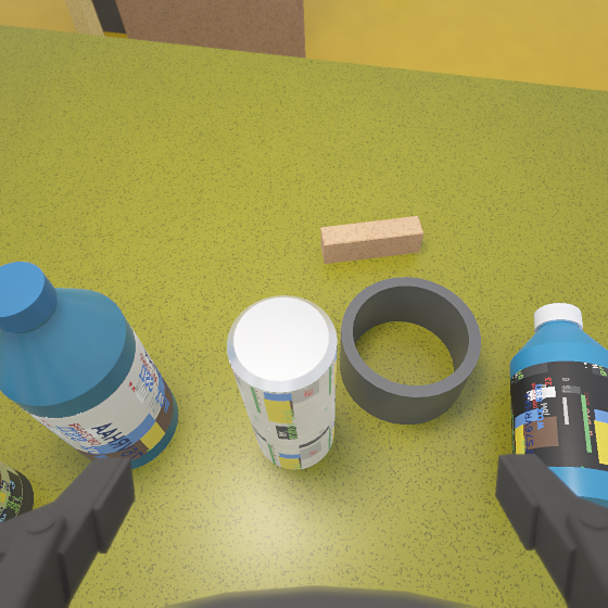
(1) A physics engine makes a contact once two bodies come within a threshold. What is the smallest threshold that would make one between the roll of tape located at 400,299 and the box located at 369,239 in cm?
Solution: 5.6 cm
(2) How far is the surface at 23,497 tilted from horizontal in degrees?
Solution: 89 degrees
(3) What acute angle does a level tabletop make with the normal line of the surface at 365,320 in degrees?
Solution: 0 degrees
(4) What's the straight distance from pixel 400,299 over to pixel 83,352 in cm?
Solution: 21.9 cm
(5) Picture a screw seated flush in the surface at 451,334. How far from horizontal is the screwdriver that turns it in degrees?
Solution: 0 degrees
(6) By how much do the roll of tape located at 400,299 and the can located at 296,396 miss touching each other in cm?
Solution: 2.0 cm
